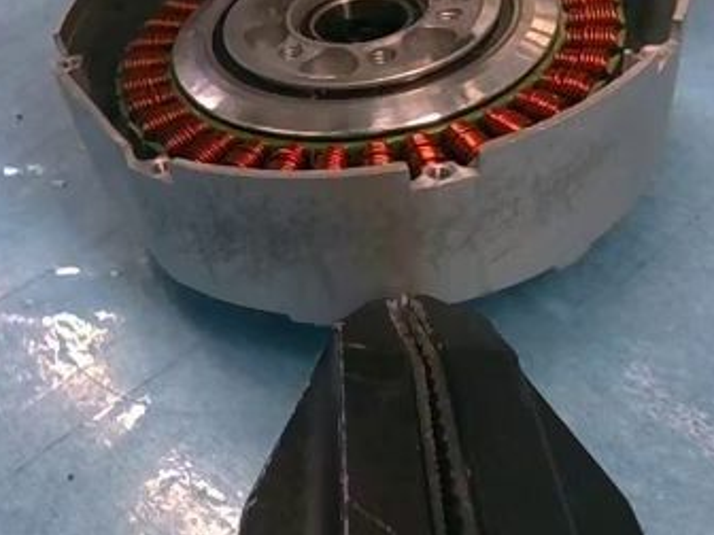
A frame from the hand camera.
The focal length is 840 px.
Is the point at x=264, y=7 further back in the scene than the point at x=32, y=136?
no

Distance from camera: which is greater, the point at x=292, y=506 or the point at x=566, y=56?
the point at x=566, y=56

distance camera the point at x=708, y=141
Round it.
~15 centimeters

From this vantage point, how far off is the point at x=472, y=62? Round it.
~12 centimeters

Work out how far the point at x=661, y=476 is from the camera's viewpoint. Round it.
~11 centimeters

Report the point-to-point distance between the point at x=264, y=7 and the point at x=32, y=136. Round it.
~7 centimeters

